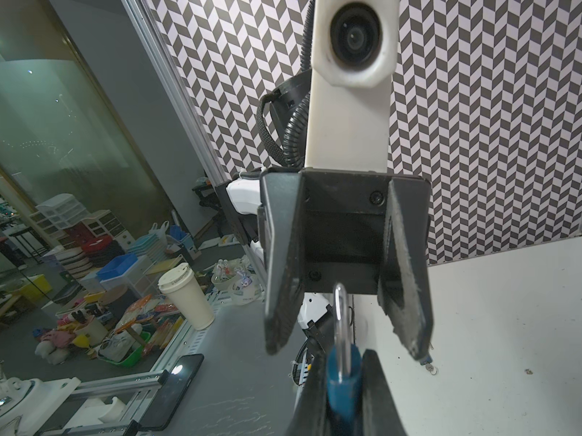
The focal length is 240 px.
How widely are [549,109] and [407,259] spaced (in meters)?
0.74

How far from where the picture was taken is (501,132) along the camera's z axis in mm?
520

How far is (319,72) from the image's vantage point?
10.6cm

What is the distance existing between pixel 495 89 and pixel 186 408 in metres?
0.98

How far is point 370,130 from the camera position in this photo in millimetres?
117

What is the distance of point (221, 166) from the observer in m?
0.72

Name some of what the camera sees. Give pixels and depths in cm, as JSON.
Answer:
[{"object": "blue padlock", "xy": [342, 384], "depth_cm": 6.3}]

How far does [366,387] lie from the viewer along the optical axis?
63 millimetres

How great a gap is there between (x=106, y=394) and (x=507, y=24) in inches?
49.22

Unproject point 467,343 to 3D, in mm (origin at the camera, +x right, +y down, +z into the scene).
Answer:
(364, 245, 432)

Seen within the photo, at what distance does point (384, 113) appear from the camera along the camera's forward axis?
4.52 inches

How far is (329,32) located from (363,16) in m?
0.01

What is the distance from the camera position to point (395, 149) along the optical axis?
595 millimetres

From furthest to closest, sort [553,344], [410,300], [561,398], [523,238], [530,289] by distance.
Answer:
[523,238], [530,289], [553,344], [561,398], [410,300]

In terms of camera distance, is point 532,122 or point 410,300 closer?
point 410,300

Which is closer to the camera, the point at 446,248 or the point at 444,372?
the point at 444,372

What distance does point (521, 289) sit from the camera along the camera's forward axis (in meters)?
0.47

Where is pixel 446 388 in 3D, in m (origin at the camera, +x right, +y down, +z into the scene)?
(0.286, 0.296, 0.387)
